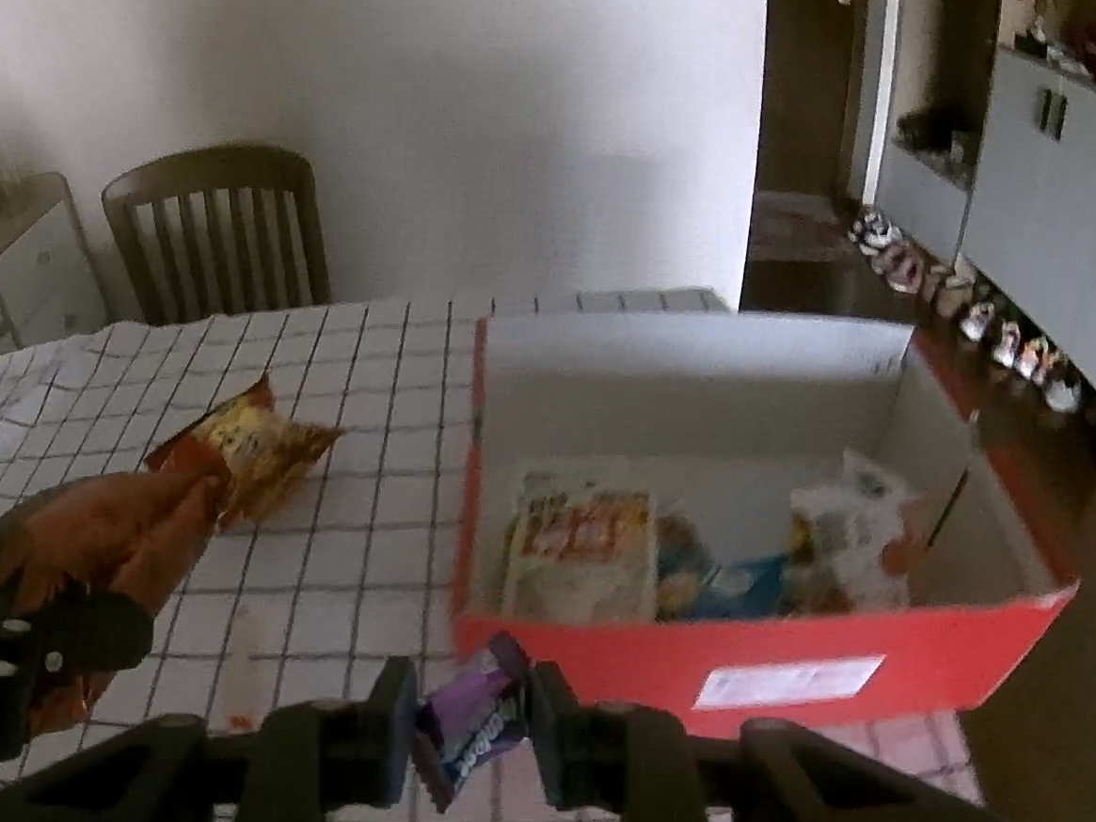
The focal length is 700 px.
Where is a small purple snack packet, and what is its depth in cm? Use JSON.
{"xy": [470, 722], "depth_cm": 12.9}
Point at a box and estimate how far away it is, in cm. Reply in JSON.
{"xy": [732, 412], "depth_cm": 43.1}
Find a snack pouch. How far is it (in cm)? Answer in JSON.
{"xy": [266, 454], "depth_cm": 41.5}
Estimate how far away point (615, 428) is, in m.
0.45
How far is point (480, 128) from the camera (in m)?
1.08
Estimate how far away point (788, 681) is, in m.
0.27
